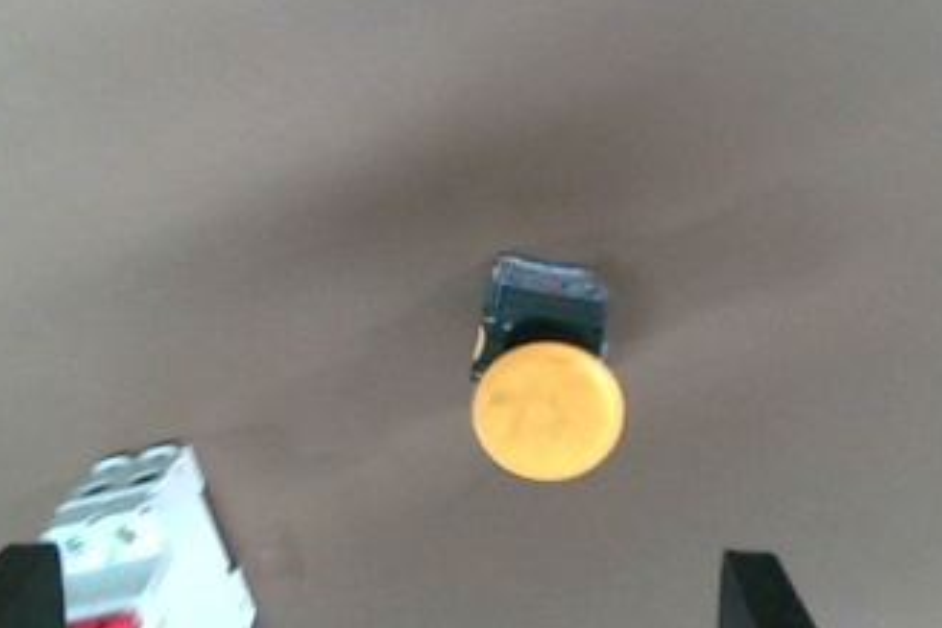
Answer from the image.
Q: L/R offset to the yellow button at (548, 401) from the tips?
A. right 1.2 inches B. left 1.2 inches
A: A
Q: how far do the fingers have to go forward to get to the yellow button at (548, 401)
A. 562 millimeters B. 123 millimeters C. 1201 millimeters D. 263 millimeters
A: B
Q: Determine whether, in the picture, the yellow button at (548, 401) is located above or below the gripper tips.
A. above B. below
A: A
